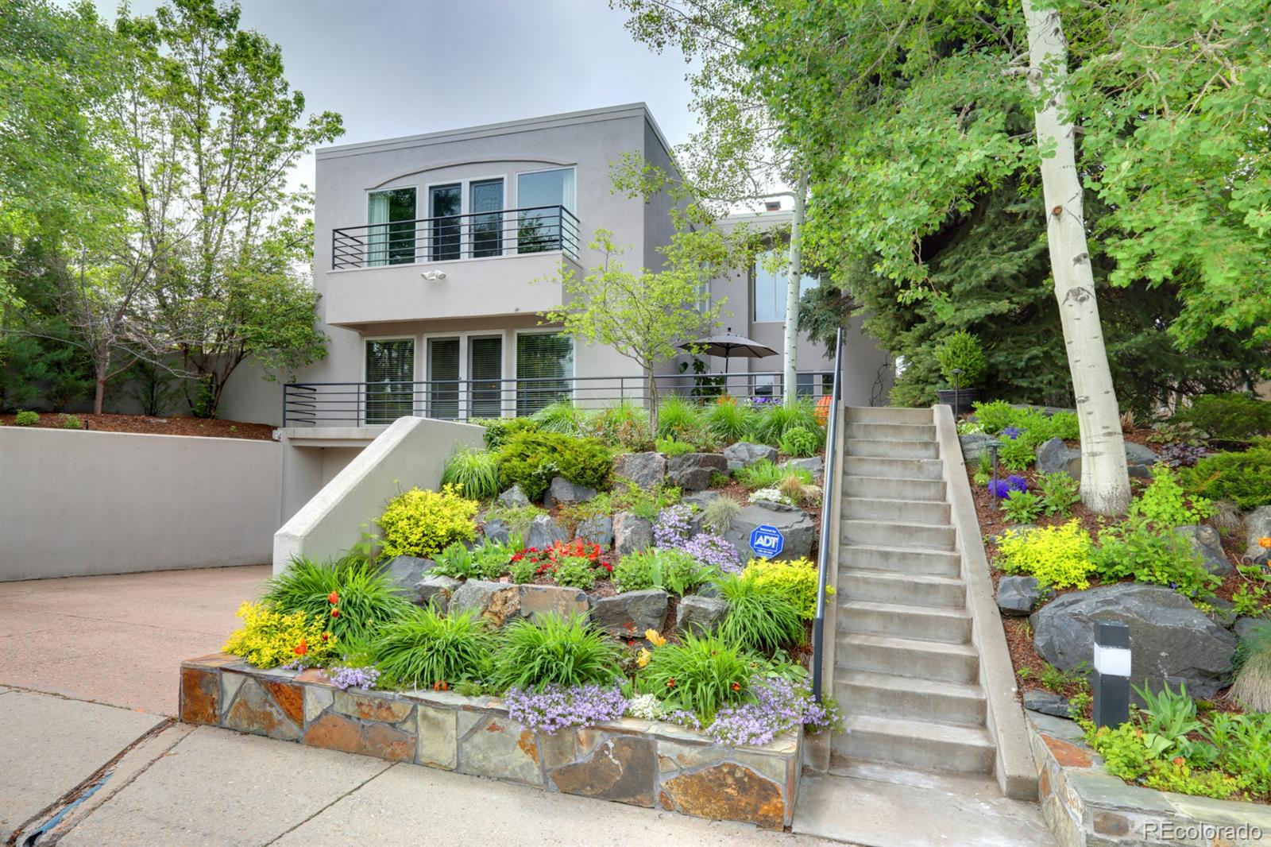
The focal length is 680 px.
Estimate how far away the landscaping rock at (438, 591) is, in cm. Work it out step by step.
Endpoints: (416, 584), (451, 596)
True size ≈ 29.6 cm
Size in the image = √((451 - 416)² + (596 - 584)²) = 37 px
Depth = focal length · true size / size in the image = 680 · 29.6 / 37 = 544.0 cm
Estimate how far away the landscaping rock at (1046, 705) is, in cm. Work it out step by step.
Endpoints: (1022, 696), (1069, 708)
True size ≈ 28.2 cm
Size in the image = √((1069 - 1022)² + (708 - 696)²) = 49 px
Depth = focal length · true size / size in the image = 680 · 28.2 / 49 = 391.3 cm
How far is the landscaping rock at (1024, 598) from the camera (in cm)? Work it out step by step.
Endpoints: (996, 595), (1045, 595)
True size ≈ 34.2 cm
Size in the image = 1045 - 996 = 49 px
Depth = focal length · true size / size in the image = 680 · 34.2 / 49 = 474.6 cm
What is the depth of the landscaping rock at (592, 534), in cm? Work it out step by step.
Endpoints: (575, 533), (613, 533)
True size ≈ 33.6 cm
Size in the image = 613 - 575 = 38 px
Depth = focal length · true size / size in the image = 680 · 33.6 / 38 = 601.3 cm
